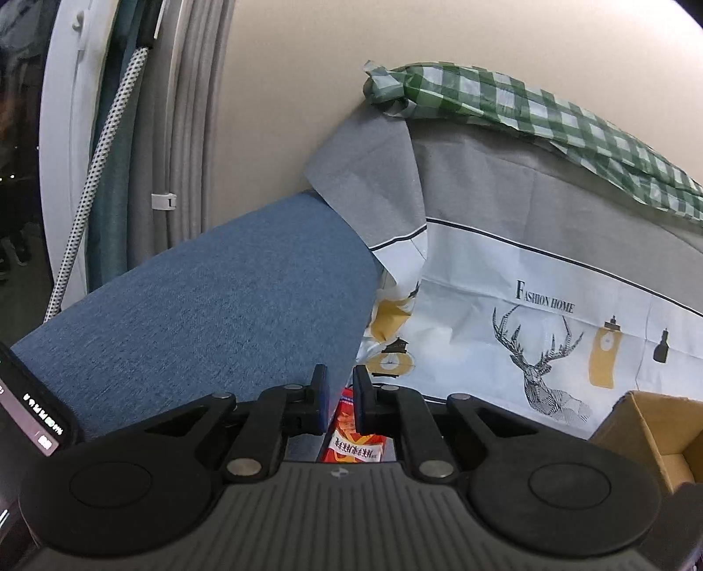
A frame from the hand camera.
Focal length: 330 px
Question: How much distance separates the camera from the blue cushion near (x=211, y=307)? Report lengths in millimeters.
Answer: 179 millimeters

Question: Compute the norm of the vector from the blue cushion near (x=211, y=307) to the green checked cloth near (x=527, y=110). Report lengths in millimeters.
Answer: 512 millimeters

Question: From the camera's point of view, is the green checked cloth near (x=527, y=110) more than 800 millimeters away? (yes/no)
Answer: no

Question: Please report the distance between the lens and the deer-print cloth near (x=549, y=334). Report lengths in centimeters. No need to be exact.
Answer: 45 centimeters

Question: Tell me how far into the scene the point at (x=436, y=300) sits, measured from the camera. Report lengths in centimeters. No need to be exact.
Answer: 48 centimeters

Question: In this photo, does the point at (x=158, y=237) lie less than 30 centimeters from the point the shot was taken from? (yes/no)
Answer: no

